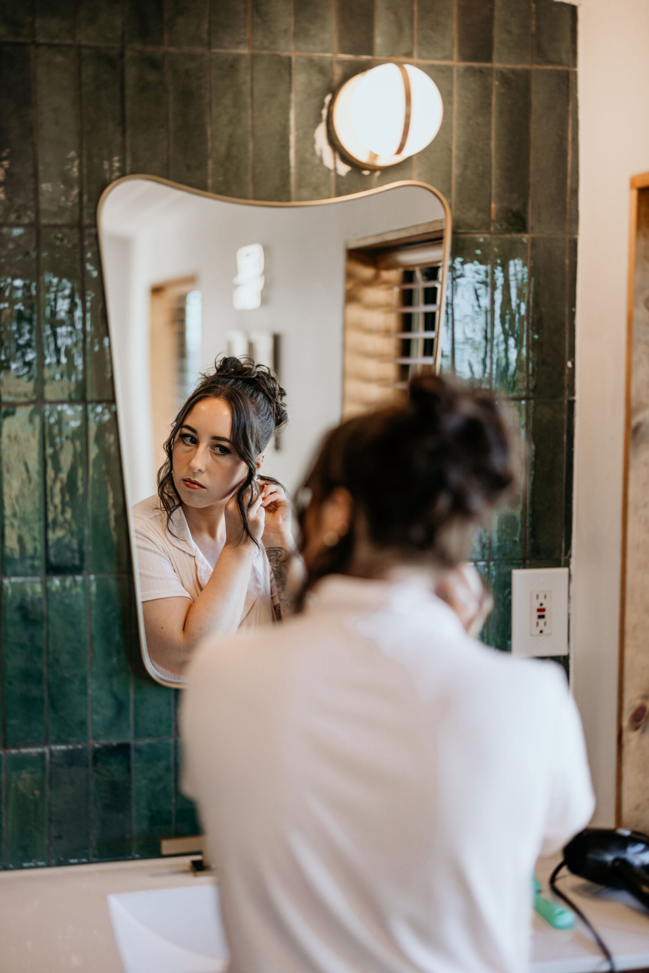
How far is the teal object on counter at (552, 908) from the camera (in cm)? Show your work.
Edges: (533, 882), (574, 923)
Real size ≈ 9.0 cm
Size in the image = √((574 − 533)² + (923 − 882)²) = 58 px
Focal length ≈ 840 px
Distance = focal length × real size ÷ size in the image = 840 × 9.0 ÷ 58 = 130.3 cm
